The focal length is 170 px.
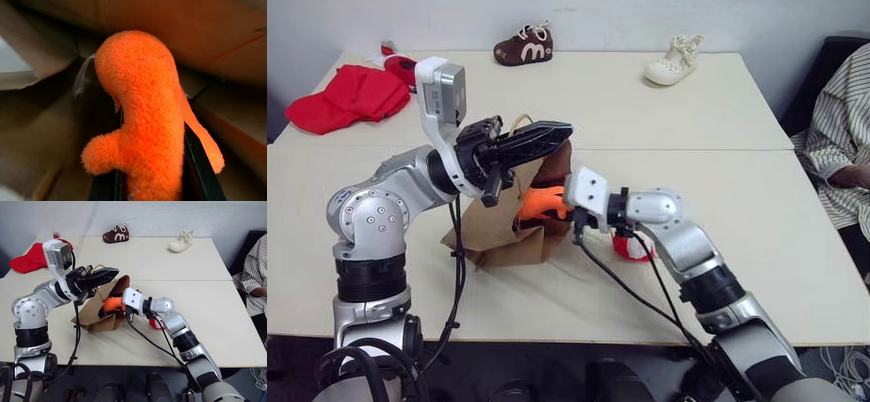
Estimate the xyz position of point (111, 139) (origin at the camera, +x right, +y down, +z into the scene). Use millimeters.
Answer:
(-8, 16, 63)

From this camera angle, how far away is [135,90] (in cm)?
6.8

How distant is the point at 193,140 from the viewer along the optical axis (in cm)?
6.8

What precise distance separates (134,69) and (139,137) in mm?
29

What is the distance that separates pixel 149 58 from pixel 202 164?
4.8 centimetres

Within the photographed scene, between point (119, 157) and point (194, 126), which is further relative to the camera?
point (194, 126)

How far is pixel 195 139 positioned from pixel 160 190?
0.026m

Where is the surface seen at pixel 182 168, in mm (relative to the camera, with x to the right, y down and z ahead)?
(19, 26, 61)

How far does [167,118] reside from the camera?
6.2 cm

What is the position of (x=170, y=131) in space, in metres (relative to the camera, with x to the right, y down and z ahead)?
(0.015, 0.012, 0.061)

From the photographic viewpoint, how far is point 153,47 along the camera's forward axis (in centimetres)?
8.0

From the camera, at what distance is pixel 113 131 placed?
6.9 centimetres

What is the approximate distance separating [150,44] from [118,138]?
0.048 m

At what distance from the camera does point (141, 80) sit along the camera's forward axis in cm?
6.8

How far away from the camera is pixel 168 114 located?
62mm

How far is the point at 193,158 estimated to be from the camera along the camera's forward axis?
62 mm

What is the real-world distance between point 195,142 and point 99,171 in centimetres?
4.0

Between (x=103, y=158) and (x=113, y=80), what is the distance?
36 millimetres

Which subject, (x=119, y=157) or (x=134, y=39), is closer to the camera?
(x=119, y=157)

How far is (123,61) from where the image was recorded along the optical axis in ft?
0.250
